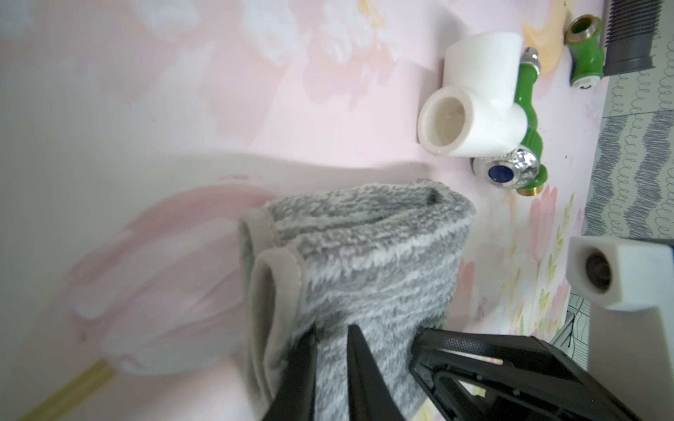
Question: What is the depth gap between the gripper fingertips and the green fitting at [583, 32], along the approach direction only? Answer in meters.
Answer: 0.237 m

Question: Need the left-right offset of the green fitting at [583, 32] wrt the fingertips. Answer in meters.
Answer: right: 0.266 m

